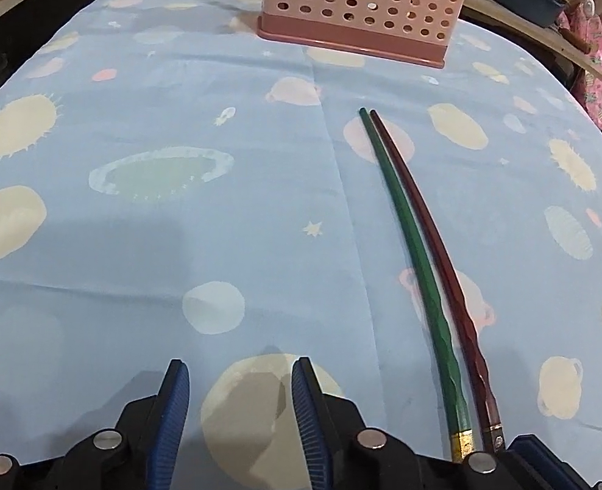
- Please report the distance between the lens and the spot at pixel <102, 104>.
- Estimated at 20.9cm.
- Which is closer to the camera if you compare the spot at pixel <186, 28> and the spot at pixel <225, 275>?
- Closer: the spot at pixel <225, 275>
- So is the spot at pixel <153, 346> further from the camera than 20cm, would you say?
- no
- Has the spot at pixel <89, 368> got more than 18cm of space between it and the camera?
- no
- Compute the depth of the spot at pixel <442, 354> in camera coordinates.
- The camera is 14.7cm from the spot at pixel <442, 354>.
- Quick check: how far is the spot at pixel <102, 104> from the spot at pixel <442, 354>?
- Somewhere around 24.1cm.
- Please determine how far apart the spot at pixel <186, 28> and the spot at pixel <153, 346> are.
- It's about 29.3cm.
